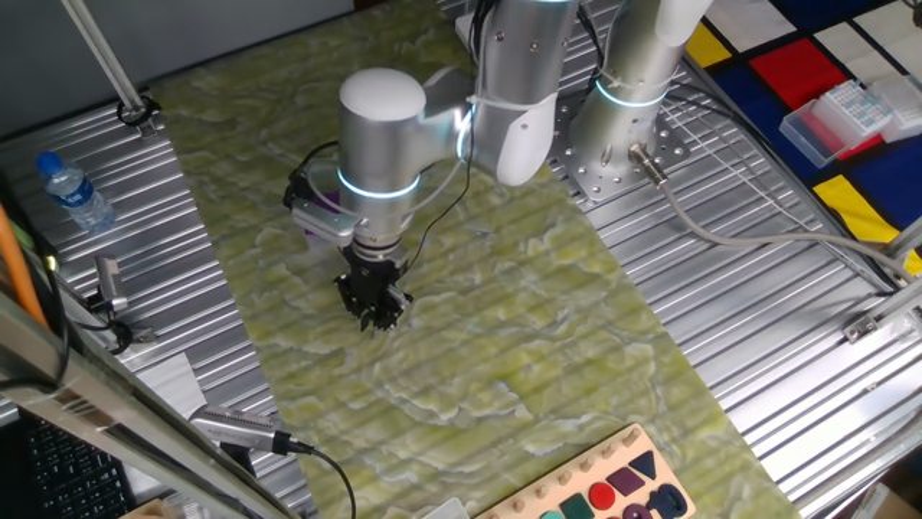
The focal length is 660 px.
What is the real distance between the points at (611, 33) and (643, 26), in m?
0.077
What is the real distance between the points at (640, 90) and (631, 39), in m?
0.094
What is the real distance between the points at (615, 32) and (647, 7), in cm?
9.2
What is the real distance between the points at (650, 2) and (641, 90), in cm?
16.8
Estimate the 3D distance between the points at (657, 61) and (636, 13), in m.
0.085
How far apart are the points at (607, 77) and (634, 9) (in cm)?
13.6
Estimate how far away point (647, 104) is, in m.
1.080
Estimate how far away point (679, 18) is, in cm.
90.6
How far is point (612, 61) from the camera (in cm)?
103.1
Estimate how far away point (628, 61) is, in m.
1.008
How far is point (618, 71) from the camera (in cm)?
103.4
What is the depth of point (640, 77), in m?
1.024
